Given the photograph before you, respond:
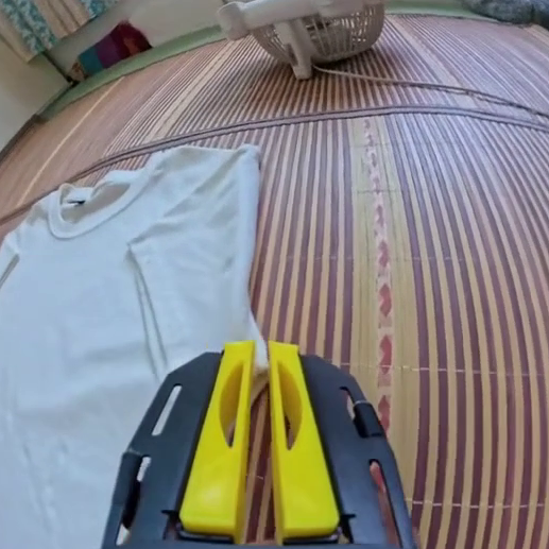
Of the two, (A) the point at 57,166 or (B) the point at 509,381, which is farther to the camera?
(A) the point at 57,166

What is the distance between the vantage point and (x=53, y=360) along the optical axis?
0.35 m

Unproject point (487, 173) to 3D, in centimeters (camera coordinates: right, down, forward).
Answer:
(28.8, -15.3, 34.7)

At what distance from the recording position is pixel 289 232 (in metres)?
0.36

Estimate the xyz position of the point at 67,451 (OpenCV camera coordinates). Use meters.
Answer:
(-0.267, 0.210, 0.273)

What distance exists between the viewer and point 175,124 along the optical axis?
2.174 ft

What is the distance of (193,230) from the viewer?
1.285 feet

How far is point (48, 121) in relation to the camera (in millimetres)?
1474

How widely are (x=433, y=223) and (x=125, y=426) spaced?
1.366 feet

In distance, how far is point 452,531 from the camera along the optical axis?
0.15 metres

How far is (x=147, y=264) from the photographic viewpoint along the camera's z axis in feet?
1.25

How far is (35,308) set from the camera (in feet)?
1.40

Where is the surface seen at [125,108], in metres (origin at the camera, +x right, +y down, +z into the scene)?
(-0.510, -0.620, 0.927)

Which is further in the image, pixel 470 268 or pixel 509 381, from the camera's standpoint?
pixel 470 268

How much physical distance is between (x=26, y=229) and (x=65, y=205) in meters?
0.17

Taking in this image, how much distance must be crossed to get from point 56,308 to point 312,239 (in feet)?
1.35

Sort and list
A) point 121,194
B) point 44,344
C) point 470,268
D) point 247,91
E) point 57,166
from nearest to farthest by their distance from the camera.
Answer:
point 470,268 → point 44,344 → point 121,194 → point 247,91 → point 57,166

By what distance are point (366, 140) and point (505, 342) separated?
345mm

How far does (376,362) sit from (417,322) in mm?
56

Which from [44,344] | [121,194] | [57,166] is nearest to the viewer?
[44,344]

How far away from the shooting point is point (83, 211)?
20.57 inches

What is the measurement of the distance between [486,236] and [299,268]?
218mm

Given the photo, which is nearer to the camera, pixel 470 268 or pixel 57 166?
pixel 470 268
